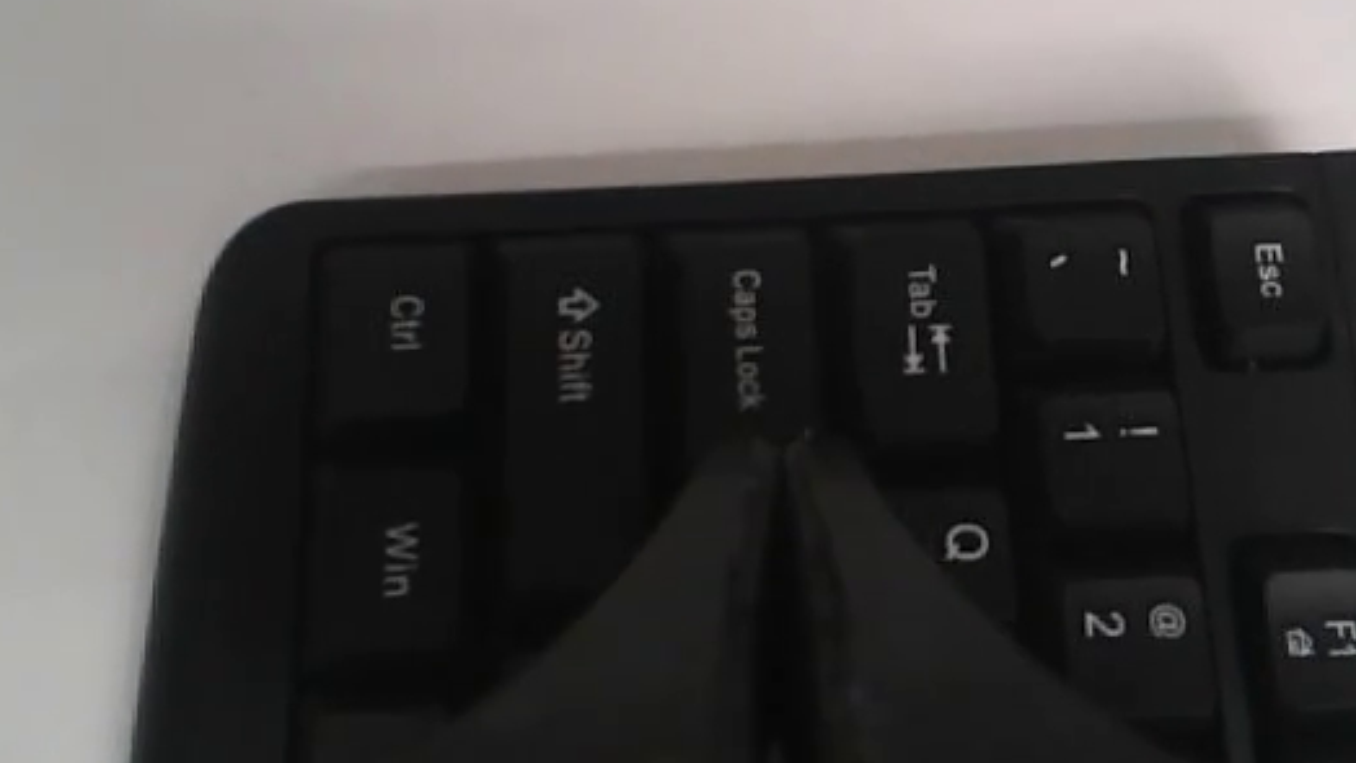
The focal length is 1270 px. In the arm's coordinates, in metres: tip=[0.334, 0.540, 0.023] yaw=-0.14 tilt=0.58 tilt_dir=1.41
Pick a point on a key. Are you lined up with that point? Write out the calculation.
Key: pixel (392, 301)
Where the gripper would land: (767, 582)
Gap right in the picture: about -0.042 m
Gap up in the picture: about 0.029 m
Picture right, in the arm's axes = (cos(yaw), sin(yaw)) = (cos(-0.14), sin(-0.14)) = (0.990, -0.140)
Picture up, in the arm's axes = (-sin(yaw), cos(yaw)) = (0.140, 0.990)
Move = gap right * picture right + gap up * picture up = -0.042 * (0.990, -0.140) + 0.029 * (0.140, 0.990) = (-0.038, 0.035) m
New position = tip + move = (0.334, 0.540) + (-0.038, 0.035) = (0.296, 0.575) m
Length of the move = sqrt((-0.038)^2 + 0.035^2) = 0.052 m
Lined up (within 0.02 m)? 0.052 >= 0.02, so no
